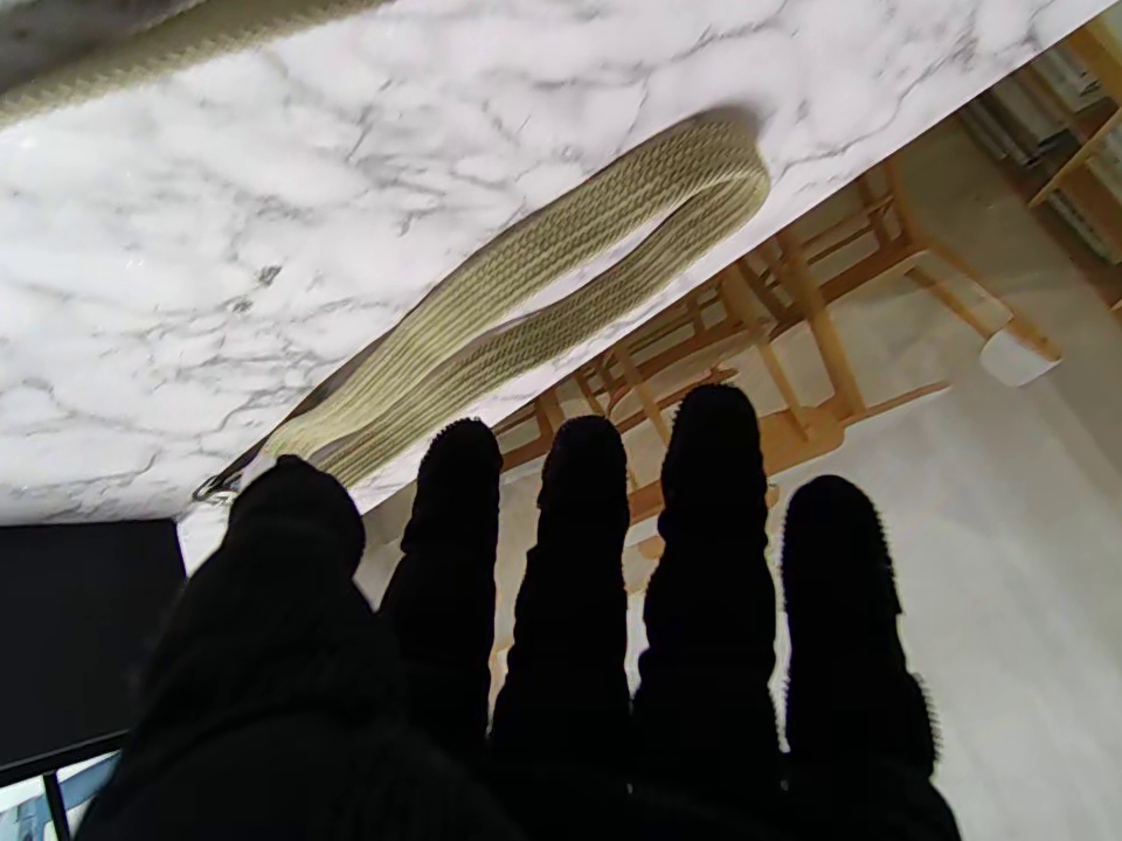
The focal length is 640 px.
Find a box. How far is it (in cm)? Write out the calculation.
Location: (19, 632)
Edges: (22, 526), (43, 752)
Apparent size = sqrt((43 - 22)^2 + (752 - 526)^2) = 227 px
True size: about 14.0 cm
Depth = focal length * true size / apparent size = 640 * 14.0 / 227 = 39.5 cm
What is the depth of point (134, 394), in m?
0.329
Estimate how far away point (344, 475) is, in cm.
47.5
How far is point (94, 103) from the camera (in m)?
0.189
